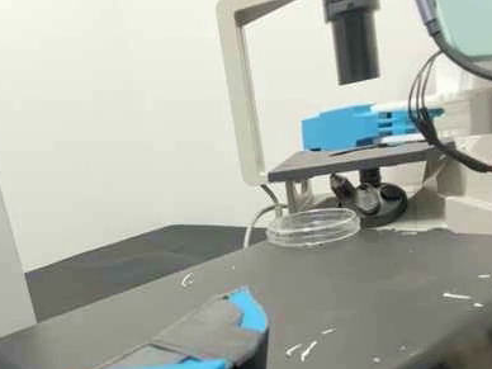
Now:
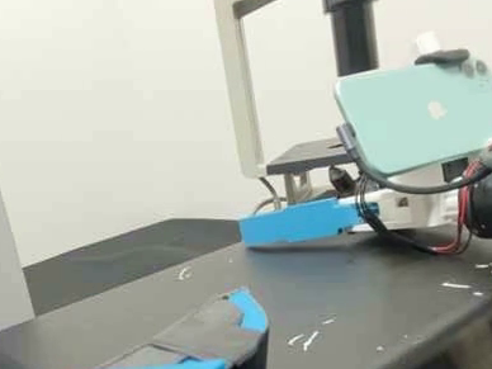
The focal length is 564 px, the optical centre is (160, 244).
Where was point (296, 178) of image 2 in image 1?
[297, 185]
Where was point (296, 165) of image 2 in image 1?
[297, 172]
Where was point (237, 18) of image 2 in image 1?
[239, 27]
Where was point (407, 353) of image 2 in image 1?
[406, 363]
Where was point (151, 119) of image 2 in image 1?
[153, 127]
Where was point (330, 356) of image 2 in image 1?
[328, 366]
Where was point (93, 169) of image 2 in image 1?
[94, 176]
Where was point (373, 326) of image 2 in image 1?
[372, 336]
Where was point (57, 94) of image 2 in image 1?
[60, 101]
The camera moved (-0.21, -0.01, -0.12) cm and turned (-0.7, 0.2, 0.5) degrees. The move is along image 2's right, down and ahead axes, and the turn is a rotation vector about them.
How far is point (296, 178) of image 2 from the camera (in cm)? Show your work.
Match in image 1: (297, 185)
Lens distortion: small
Without the rotation = (297, 185) rotated by (0.7, -0.2, -0.5) degrees = (295, 177)
Disparity in x = 295 - 296 = -1 px, too small to triangulate
Estimated depth ≈ 69.3 cm
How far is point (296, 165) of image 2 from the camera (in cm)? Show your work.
Match in image 1: (297, 172)
Lens distortion: small
Without the rotation = (297, 172) rotated by (0.7, -0.2, -0.5) degrees = (294, 164)
Disparity in x = 294 - 296 = -2 px, too small to triangulate
Estimated depth ≈ 64.8 cm
